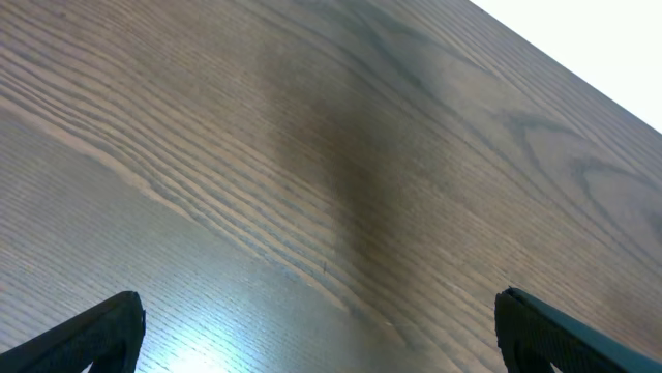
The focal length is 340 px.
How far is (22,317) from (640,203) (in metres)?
0.605

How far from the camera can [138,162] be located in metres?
0.282

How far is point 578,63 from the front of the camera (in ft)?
1.257

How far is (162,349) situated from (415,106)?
0.314m

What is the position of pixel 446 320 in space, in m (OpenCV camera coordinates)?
(0.106, 0.125, 0.314)

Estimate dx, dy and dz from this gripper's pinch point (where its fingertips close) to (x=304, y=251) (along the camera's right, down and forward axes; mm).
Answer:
(-24, 23, 203)

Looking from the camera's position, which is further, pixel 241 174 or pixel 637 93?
pixel 637 93

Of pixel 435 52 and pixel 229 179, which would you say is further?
pixel 435 52

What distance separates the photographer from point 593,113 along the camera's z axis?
1.267 feet

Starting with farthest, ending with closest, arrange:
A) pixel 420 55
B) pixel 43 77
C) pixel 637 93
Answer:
1. pixel 637 93
2. pixel 420 55
3. pixel 43 77

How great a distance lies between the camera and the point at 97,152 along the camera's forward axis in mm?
277

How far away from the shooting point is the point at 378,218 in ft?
1.036

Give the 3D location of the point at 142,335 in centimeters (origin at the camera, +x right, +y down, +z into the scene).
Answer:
(-5.1, 3.9, 8.8)

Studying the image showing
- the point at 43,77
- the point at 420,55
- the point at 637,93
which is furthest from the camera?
the point at 637,93

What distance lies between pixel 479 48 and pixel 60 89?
40.7 centimetres

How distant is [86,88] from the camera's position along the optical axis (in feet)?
0.929

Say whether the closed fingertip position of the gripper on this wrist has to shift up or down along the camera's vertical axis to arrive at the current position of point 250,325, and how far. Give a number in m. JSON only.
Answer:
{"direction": "down", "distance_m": 0.082}

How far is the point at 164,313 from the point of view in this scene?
0.270 metres

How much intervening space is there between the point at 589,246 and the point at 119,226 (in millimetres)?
459

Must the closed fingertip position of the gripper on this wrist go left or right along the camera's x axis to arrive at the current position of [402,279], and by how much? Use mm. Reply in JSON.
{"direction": "right", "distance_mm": 66}

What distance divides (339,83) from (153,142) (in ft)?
0.584

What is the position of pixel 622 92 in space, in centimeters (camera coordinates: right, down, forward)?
(34.0, -11.1, 39.0)

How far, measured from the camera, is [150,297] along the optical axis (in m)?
0.269

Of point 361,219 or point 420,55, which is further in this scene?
point 420,55

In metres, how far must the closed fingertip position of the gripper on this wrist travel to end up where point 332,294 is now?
0.211

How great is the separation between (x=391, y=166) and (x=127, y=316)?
10.77 inches

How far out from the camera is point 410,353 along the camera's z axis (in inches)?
11.91
